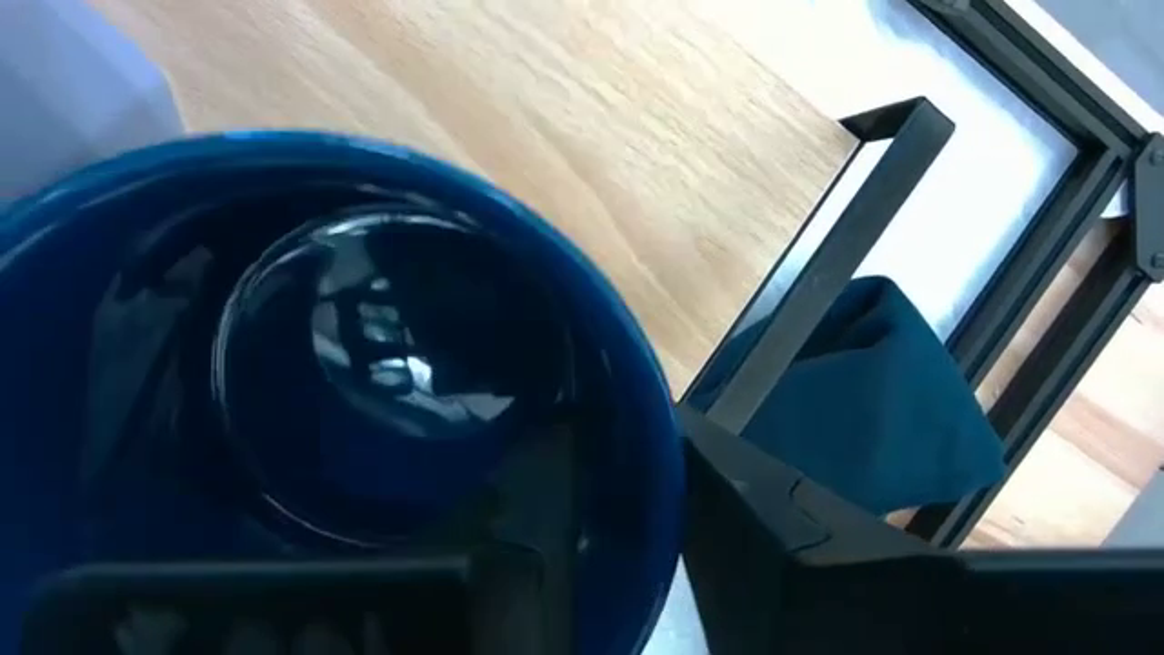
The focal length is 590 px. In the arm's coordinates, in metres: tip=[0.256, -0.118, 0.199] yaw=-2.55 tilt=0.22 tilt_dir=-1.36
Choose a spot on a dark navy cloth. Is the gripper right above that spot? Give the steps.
Dark navy cloth: at (875, 403)
Going straight down, the gripper lands at: (637, 427)
Gap right in the image ≈ 0.149 m
Gap up in the image ≈ -0.045 m (as if seen from straight overhead; perspective puts the point's pixel above the landing spot)
Image right, in the arm's axes = (cos(yaw), sin(yaw)) = (cos(-2.55), sin(-2.55)) = (-0.830, -0.558)
Image up, in the arm's axes = (-sin(yaw), cos(yaw)) = (0.558, -0.830)
Move = gap right * image right + gap up * image up = 0.149 * (-0.830, -0.558) + (-0.045) * (0.558, -0.830) = (-0.149, -0.046) m
New position = tip + move = (0.256, -0.118) + (-0.149, -0.046) = (0.107, -0.164) m
Length of the move = sqrt((-0.149)^2 + (-0.046)^2) = 0.156 m
Lined up (within 0.02 m)? 0.156 >= 0.02, so no
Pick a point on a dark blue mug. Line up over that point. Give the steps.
Dark blue mug: at (348, 366)
Going straight down, the gripper lands at: (637, 427)
Gap right in the image ≈ -0.059 m
Gap up in the image ≈ 0.007 m
Image right, in the arm's axes = (cos(yaw), sin(yaw)) = (cos(-2.55), sin(-2.55)) = (-0.830, -0.558)
Image up, in the arm's axes = (-sin(yaw), cos(yaw)) = (0.558, -0.830)
Move = gap right * image right + gap up * image up = -0.059 * (-0.830, -0.558) + 0.007 * (0.558, -0.830) = (0.053, 0.027) m
New position = tip + move = (0.256, -0.118) + (0.053, 0.027) = (0.309, -0.091) m
Length of the move = sqrt(0.053^2 + 0.027^2) = 0.059 m
Lined up before the move (within 0.02 m)? 0.059 >= 0.02, so no
